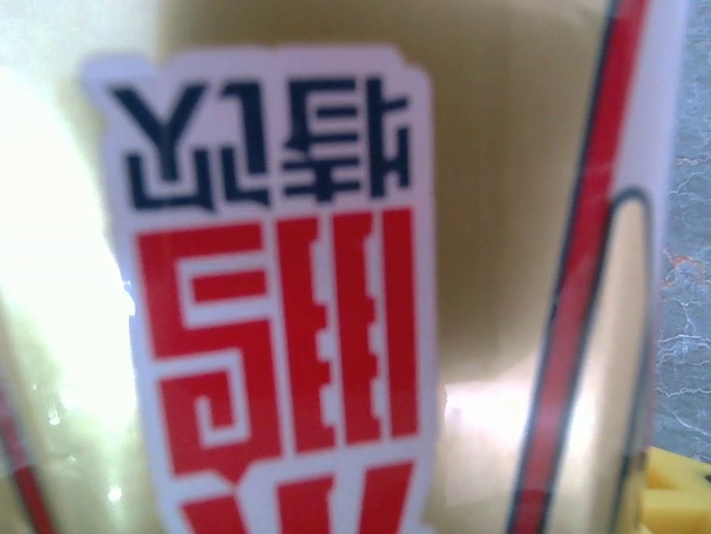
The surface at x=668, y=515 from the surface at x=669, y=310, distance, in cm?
15.6 cm
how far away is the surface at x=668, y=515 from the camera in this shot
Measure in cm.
5.7 cm
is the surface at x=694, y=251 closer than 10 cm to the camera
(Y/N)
N
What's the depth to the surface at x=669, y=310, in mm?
183 mm
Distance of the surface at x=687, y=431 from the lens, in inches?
6.7 in
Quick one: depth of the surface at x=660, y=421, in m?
0.171 m
